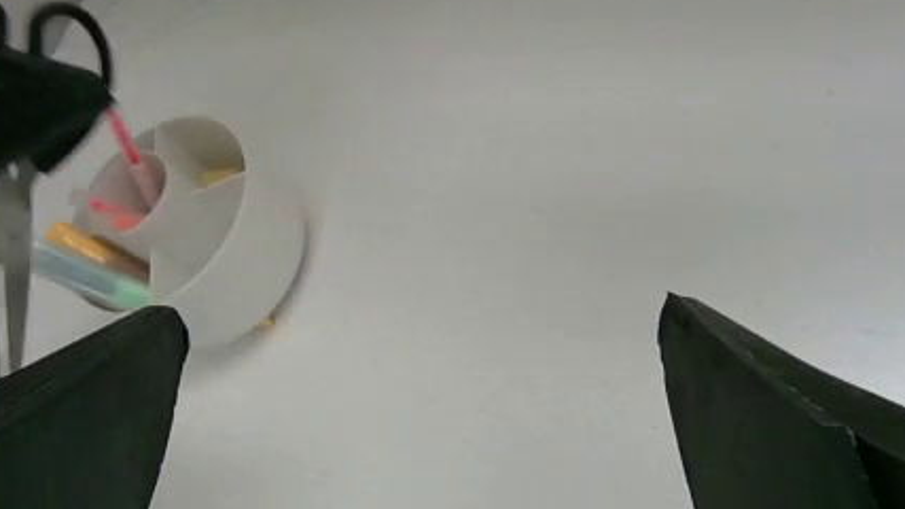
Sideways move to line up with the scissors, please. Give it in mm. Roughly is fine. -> 170 mm left.
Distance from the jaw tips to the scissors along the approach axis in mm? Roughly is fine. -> 129 mm.
